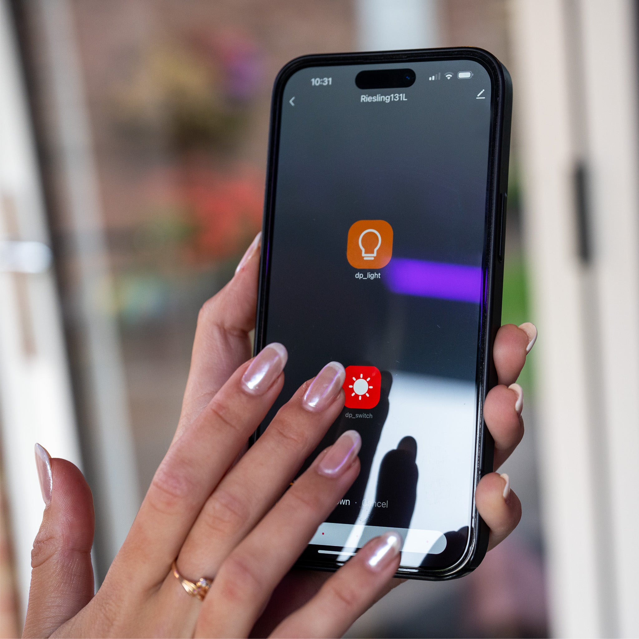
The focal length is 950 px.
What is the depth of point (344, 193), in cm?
31.1
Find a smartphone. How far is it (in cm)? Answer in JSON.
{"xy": [393, 282], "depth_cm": 30.2}
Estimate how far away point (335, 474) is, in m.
0.269
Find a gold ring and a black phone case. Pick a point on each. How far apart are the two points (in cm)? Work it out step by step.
Gold ring: pixel (192, 587), depth ≈ 26.5 cm
Black phone case: pixel (489, 258), depth ≈ 29.3 cm
Offset across the image ≈ 12.8 cm
Depth offset = 29.3 - 26.5 = 2.8 cm
Total distance = √(offset across the image² + depth offset²) = √(12.8² + 2.8²) = 13.1 cm
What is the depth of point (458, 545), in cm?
28.7
